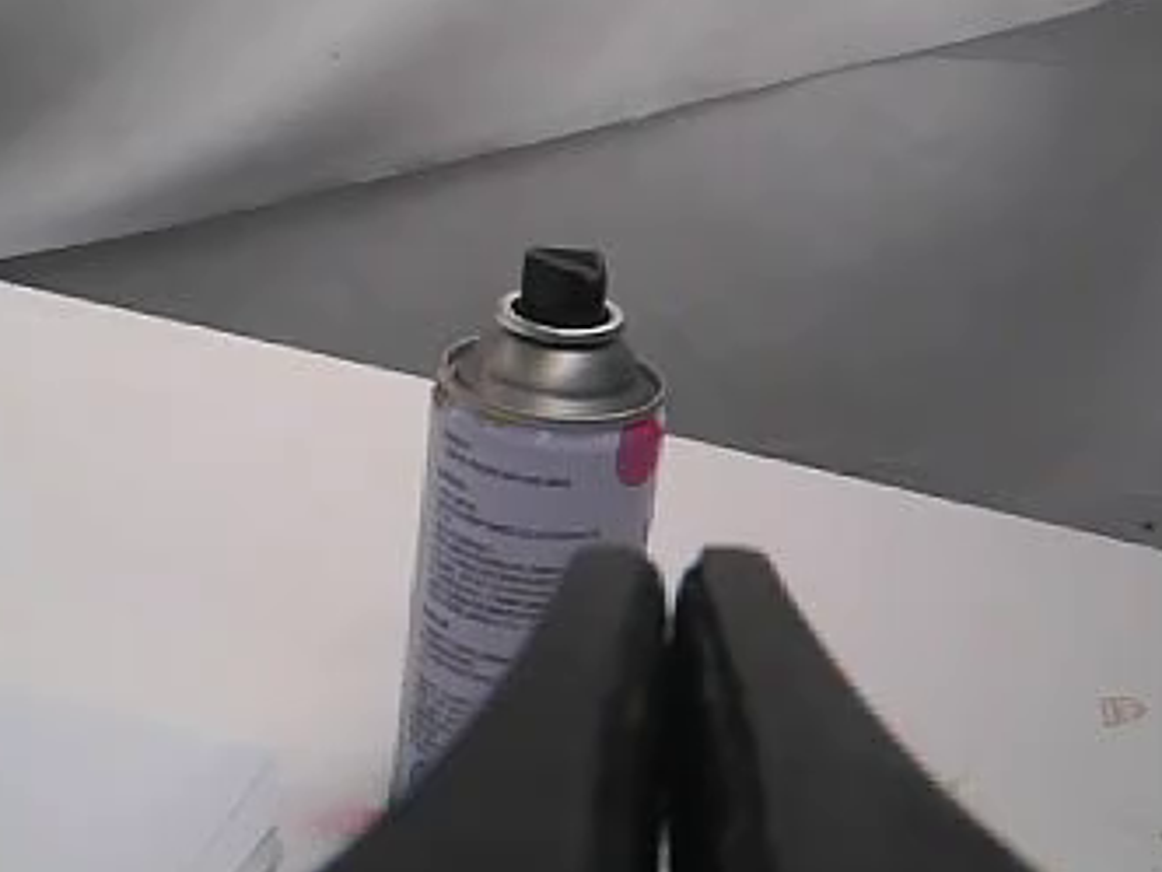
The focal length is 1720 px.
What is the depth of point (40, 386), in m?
0.70
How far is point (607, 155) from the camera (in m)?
1.01
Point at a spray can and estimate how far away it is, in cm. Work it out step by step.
Location: (519, 530)
Endpoints: (421, 515), (644, 539)
Size in the image = √((644 − 421)² + (539 − 515)²) = 224 px
Actual size ≈ 5.7 cm
Depth = focal length × actual size ÷ size in the image = 1720 × 5.7 ÷ 224 = 43.8 cm
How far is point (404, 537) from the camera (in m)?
0.62
